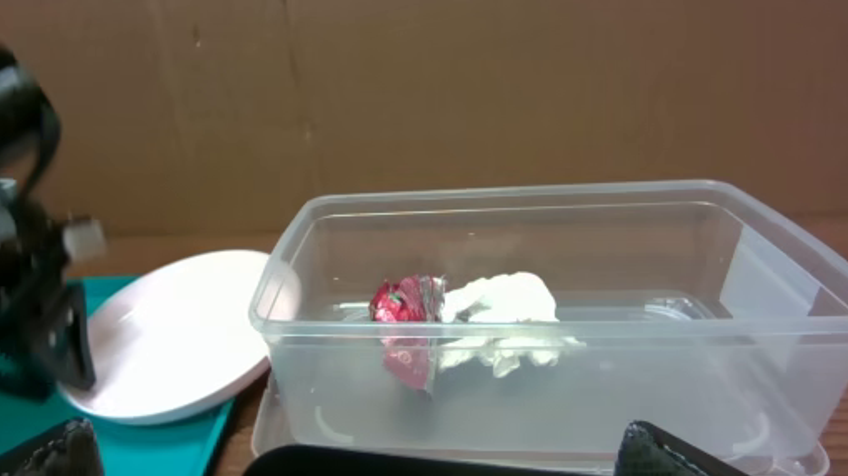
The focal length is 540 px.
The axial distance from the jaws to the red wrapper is 28.3 cm.
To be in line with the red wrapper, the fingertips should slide 3.6 cm to the right.
